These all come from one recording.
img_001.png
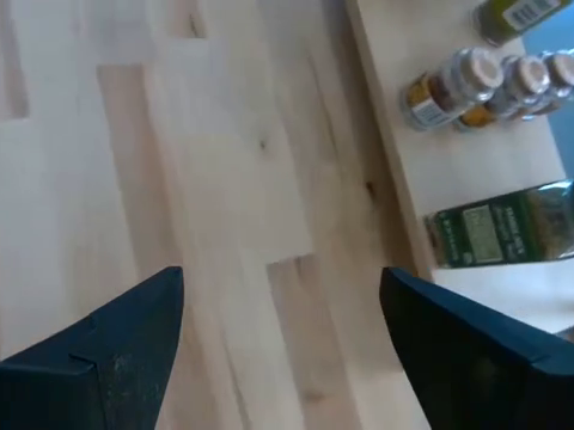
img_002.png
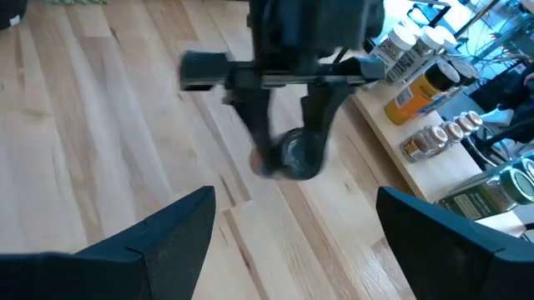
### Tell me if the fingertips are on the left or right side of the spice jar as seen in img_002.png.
left

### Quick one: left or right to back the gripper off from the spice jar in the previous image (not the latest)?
left

